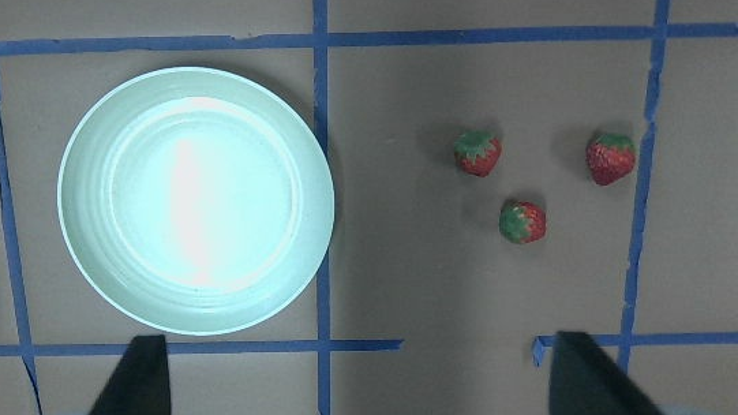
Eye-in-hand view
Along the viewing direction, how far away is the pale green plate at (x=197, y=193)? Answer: The camera is 0.467m from the pale green plate at (x=197, y=193).
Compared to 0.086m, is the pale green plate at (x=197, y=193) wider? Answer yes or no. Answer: yes
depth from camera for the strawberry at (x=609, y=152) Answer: Around 0.439m.
